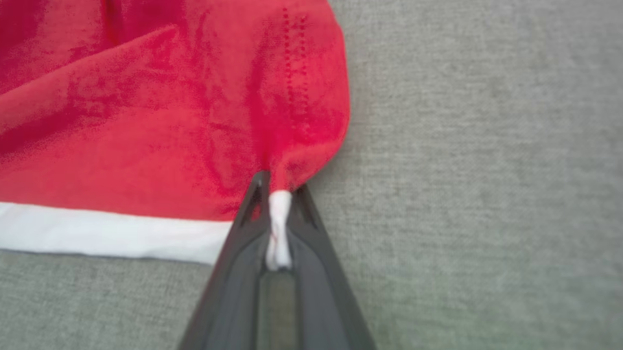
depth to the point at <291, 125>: 95 millimetres.
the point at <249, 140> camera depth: 97 millimetres.
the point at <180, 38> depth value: 119 millimetres.
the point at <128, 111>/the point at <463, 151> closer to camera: The point at <463, 151>.
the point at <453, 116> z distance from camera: 102 millimetres.
